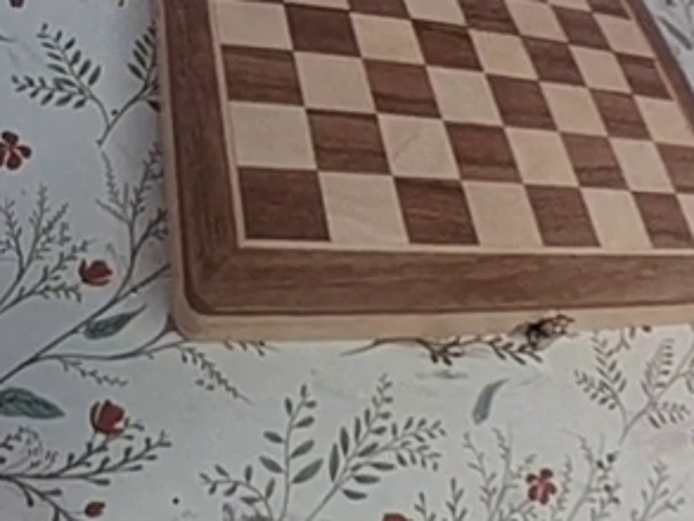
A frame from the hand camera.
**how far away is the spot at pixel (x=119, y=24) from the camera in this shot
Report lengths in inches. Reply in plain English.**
The distance between the lens and the spot at pixel (x=119, y=24) is 13.0 inches.

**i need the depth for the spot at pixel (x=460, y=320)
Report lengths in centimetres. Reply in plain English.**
Measured from the camera, the spot at pixel (x=460, y=320) is 29.1 centimetres away.

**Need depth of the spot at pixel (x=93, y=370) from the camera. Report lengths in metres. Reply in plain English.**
The estimated depth of the spot at pixel (x=93, y=370) from the camera is 0.253 metres.

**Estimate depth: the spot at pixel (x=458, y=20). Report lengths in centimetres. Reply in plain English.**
In this image, the depth of the spot at pixel (x=458, y=20) is roughly 37.0 centimetres.

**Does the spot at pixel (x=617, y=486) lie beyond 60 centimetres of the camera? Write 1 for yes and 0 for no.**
0

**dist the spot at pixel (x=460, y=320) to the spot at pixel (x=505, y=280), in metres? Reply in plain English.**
Taking depth into account, the spot at pixel (x=460, y=320) and the spot at pixel (x=505, y=280) are 0.025 metres apart.

